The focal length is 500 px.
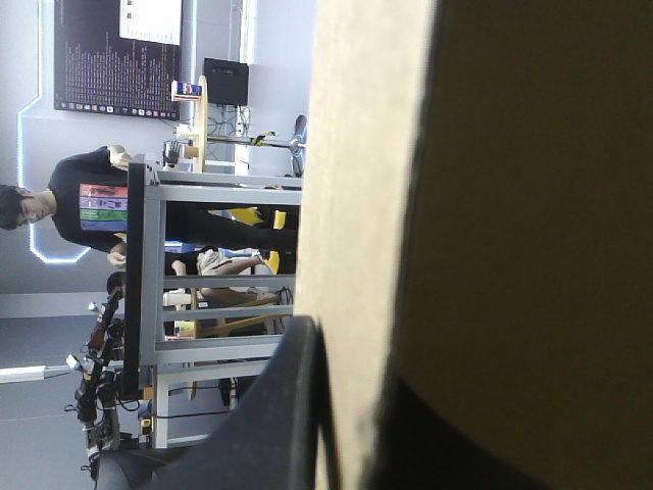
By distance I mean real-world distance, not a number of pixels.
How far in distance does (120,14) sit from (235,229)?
312.2 centimetres

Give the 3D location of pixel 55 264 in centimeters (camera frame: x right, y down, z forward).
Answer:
(-282.7, 47.3, 538.6)

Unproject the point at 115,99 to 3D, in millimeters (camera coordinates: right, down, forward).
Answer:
(-2138, -1248, 5247)

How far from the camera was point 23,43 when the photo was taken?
15.965 feet

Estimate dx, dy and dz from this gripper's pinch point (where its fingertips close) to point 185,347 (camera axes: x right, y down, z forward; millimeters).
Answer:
(-566, 491, 1955)

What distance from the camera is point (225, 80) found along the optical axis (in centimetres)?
542.9

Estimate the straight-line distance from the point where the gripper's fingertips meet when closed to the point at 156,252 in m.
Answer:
1.973

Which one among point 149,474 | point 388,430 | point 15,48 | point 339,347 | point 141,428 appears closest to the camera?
point 388,430

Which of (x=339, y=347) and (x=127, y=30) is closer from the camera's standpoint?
(x=339, y=347)

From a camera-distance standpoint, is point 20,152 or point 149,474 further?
point 20,152

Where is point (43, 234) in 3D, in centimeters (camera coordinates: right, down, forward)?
(-286.6, 14.4, 522.3)

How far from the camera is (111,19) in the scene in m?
5.101

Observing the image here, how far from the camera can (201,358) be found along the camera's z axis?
2.085 m

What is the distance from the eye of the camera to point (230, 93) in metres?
5.469

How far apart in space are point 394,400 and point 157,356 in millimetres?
2131

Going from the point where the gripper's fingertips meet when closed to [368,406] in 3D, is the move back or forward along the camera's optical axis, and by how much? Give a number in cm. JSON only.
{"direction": "back", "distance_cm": 4.3}

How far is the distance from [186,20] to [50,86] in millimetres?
1512

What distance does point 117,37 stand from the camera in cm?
514.6

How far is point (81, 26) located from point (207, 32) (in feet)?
4.032

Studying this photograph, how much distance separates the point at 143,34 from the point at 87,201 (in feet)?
10.167

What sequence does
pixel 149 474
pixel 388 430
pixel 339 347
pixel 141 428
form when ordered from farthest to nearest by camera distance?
pixel 141 428, pixel 149 474, pixel 339 347, pixel 388 430

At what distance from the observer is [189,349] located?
206.9 cm

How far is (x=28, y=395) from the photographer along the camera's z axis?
4096 mm

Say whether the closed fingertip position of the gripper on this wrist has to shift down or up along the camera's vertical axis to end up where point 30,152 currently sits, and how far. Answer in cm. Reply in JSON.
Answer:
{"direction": "up", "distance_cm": 70.1}

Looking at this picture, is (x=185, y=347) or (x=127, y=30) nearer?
(x=185, y=347)

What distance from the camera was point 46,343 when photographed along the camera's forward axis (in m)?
4.670

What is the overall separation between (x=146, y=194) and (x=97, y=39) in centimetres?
394.1
